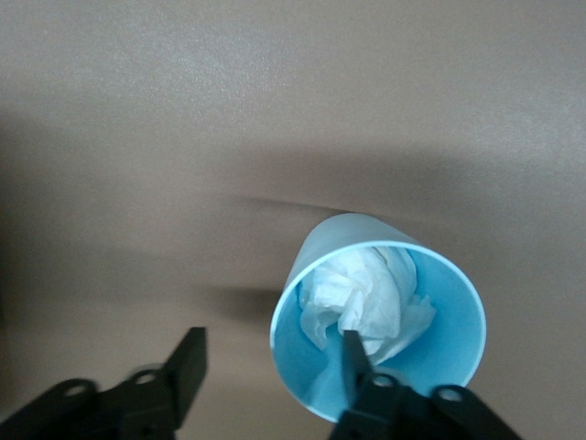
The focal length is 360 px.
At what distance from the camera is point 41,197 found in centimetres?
19.3

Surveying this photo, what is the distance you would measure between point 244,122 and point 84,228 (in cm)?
10.8

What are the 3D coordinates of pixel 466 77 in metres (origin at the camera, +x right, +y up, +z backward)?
(0.084, 0.072, -0.173)

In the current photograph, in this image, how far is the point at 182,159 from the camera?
7.32 inches

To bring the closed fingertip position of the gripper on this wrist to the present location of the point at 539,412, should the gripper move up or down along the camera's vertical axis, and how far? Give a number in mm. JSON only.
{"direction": "down", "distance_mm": 57}

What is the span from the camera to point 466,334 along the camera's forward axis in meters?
0.134

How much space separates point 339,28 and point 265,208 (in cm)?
9.6

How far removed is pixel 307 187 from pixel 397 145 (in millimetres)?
51

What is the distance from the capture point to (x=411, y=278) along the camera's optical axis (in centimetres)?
17.2

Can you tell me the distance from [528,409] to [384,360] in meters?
0.136

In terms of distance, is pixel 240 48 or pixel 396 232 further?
pixel 240 48

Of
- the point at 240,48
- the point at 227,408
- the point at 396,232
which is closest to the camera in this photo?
the point at 396,232

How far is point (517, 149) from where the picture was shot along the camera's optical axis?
0.596ft

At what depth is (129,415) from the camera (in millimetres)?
93

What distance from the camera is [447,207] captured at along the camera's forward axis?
19.0 cm

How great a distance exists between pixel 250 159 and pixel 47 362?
0.182 meters

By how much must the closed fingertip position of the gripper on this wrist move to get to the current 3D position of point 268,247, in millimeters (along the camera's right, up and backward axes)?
(-5, 49, -34)

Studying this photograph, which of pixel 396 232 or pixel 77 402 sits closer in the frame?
pixel 77 402

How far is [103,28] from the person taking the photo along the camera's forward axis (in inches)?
6.71

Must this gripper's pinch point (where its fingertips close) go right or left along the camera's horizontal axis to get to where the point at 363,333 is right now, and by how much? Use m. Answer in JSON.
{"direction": "right", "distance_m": 0.041}

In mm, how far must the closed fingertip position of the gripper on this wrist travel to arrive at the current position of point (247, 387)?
73

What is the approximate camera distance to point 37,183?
7.51 inches

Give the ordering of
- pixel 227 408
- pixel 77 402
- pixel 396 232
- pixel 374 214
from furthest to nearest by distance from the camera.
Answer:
pixel 227 408 > pixel 374 214 > pixel 396 232 > pixel 77 402

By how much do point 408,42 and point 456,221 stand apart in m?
0.095

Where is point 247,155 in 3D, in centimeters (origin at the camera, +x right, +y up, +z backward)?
(-2.5, 3.6, -18.5)

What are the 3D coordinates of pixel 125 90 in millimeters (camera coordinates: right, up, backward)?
(-86, 67, -178)

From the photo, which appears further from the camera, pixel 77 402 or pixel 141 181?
pixel 141 181
